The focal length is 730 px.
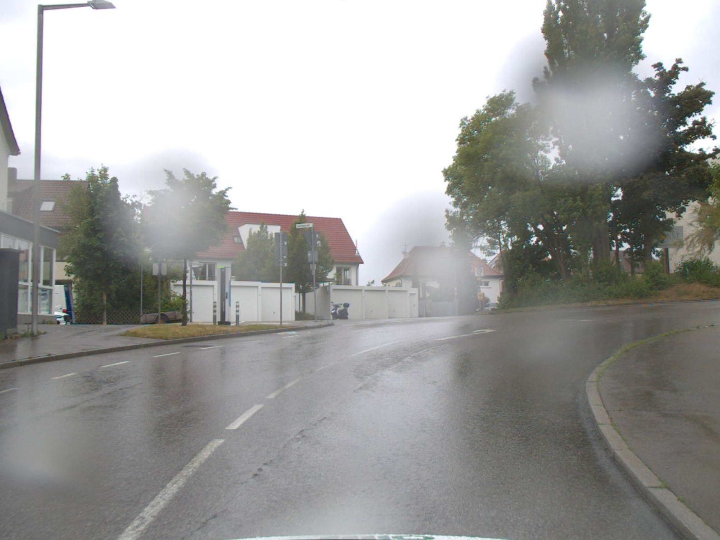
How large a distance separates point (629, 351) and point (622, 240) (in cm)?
3803

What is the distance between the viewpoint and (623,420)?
23.9 ft

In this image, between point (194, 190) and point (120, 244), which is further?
point (120, 244)

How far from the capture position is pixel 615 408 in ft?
25.9

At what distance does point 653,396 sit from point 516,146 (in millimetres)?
33892

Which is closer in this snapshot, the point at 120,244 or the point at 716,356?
the point at 716,356

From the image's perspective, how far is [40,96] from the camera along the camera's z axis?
59.6 feet

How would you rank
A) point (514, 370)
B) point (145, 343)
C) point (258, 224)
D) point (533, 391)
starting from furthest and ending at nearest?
point (258, 224) > point (145, 343) > point (514, 370) > point (533, 391)

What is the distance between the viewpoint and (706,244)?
50.4 ft

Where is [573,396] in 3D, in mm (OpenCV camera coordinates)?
(2710, 1525, 9302)

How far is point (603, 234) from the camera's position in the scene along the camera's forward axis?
140 feet

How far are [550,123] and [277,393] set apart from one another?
129ft

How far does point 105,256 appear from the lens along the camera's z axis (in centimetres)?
3789

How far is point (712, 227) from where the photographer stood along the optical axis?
15.4 m

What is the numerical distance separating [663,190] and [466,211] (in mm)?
12999

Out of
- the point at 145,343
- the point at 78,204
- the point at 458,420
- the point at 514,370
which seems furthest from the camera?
the point at 78,204

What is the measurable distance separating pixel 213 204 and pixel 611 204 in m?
34.7

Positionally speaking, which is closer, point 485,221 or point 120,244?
point 120,244

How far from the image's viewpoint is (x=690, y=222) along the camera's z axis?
15.2 m

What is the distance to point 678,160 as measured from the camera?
42111 mm

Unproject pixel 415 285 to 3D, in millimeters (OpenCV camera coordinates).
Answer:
(5720, 1494, 75583)

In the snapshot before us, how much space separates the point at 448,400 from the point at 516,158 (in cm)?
3391

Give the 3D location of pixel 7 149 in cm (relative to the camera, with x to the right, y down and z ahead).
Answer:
(-1310, -427, 2661)
